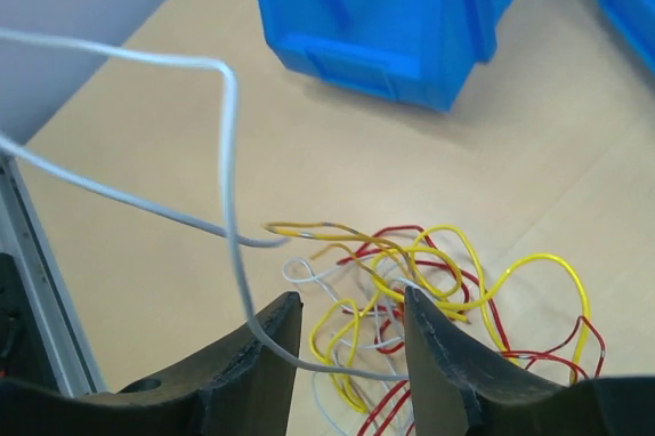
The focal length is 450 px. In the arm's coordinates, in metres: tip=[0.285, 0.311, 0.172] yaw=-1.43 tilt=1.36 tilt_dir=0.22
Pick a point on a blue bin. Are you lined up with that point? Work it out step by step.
Blue bin: at (394, 32)
Going straight down, the gripper lands at: (443, 374)
Offset right in the image ≈ -0.010 m
Offset up in the image ≈ 0.269 m
Image right, in the arm's axes = (cos(yaw), sin(yaw)) = (cos(-1.43), sin(-1.43)) = (0.140, -0.990)
Image up, in the arm's axes = (-sin(yaw), cos(yaw)) = (0.990, 0.140)
Move = offset right × image right + offset up × image up = -0.010 × (0.140, -0.990) + 0.269 × (0.990, 0.140) = (0.265, 0.048) m
Goal = tip + move = (0.285, 0.311) + (0.265, 0.048) = (0.550, 0.359) m
Length of the move = √(0.265² + 0.048²) = 0.269 m
Lined up (within 0.02 m)? 0.269 ≥ 0.02, so no
